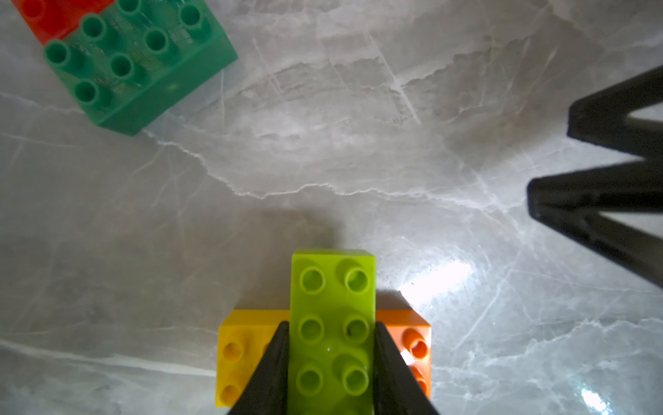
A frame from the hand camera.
Question: If the orange brick at pixel (418,347) is towed to the right on screen, is it being pulled toward the yellow brick at pixel (234,352)?
Answer: no

Question: A curtain is raised over the photo from its bottom edge. Which of the yellow brick at pixel (234,352) or the lime lego brick at pixel (332,288) gets covered first?
Answer: the yellow brick

Question: Suppose the robot spins its wrist half a turn around the camera's viewing axis. Would the yellow brick at pixel (234,352) then appear left or right of the orange brick at pixel (418,347)?
Answer: right

Question: Counting pixel rows from the top of the image, which of the yellow brick at pixel (234,352) or the lime lego brick at pixel (332,288) has the lower row index?
Answer: the lime lego brick

